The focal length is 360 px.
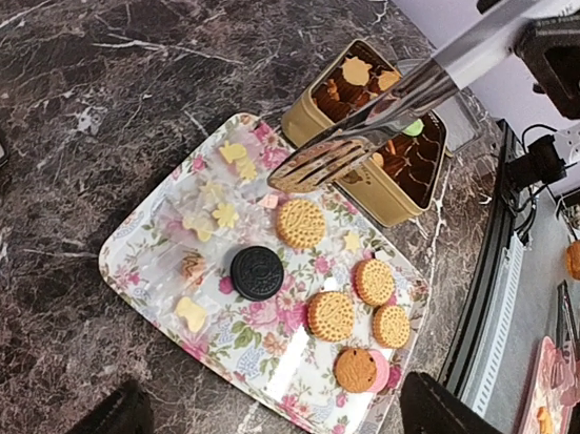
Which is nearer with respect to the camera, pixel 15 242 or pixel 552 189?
pixel 15 242

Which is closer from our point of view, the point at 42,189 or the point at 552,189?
the point at 42,189

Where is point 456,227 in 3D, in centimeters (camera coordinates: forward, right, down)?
(49.5, 24.5, 1.6)

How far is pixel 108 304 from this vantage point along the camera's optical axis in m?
0.239

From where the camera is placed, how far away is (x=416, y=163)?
41.4 cm

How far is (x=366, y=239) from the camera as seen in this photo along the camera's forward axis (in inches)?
15.15

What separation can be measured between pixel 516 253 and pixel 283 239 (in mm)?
493

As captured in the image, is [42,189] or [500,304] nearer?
[42,189]

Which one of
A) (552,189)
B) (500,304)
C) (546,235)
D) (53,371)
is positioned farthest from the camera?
(552,189)

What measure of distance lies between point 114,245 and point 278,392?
7.02 inches

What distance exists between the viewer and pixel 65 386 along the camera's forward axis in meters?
0.202

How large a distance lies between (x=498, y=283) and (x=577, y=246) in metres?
0.460

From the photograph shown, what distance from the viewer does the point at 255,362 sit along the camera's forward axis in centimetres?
27.9

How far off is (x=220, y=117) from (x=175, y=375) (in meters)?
0.242

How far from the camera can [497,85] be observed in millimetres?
741

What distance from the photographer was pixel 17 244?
21.4 cm

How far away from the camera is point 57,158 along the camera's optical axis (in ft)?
0.815

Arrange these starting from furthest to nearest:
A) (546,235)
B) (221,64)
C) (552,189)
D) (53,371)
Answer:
(552,189) > (546,235) > (221,64) > (53,371)

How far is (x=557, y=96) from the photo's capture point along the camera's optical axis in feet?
0.456

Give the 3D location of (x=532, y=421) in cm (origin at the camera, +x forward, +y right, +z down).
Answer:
(45.0, 41.4, 34.8)

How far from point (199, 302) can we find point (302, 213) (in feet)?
0.409

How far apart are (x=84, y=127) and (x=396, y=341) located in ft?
1.181

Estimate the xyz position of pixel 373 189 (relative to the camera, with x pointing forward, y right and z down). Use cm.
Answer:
(37.8, 8.9, -2.9)
